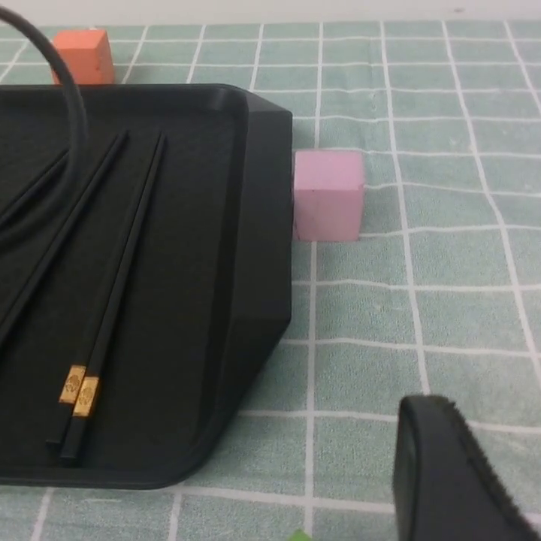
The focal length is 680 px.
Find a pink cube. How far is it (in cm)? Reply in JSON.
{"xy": [329, 193], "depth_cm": 35.1}
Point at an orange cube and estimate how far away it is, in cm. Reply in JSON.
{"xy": [82, 55], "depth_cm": 48.2}
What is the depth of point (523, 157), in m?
0.426
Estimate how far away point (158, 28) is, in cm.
62.4
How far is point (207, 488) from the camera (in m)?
0.264
